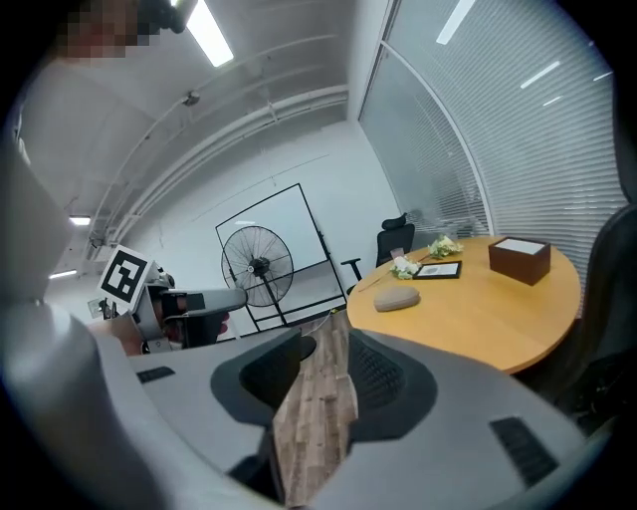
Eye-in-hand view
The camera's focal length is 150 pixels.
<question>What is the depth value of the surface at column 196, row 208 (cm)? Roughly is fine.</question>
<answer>Looks like 199 centimetres.</answer>
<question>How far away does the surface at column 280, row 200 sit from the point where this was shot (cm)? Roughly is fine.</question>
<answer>Roughly 155 centimetres from the viewpoint.</answer>
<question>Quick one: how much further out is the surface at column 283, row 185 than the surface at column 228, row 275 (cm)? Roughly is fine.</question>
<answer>25 centimetres, approximately.</answer>
